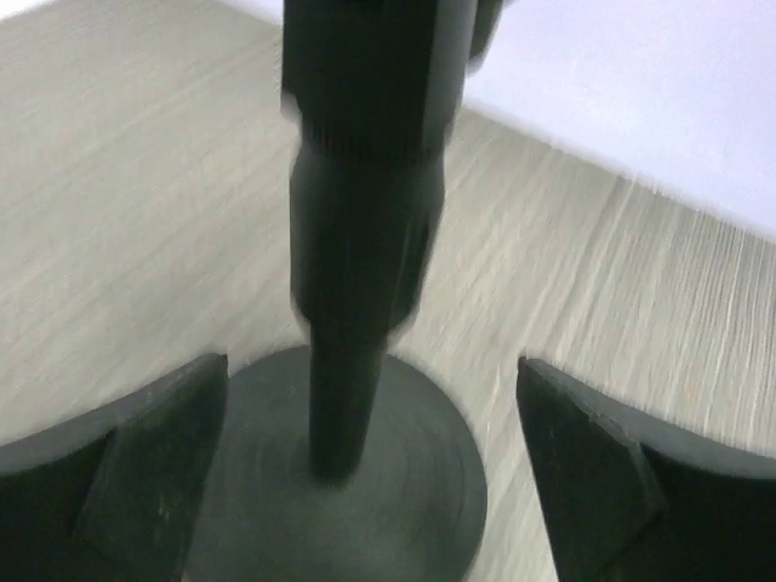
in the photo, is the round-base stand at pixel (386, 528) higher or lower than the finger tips lower
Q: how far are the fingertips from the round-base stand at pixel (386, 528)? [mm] 59 millimetres
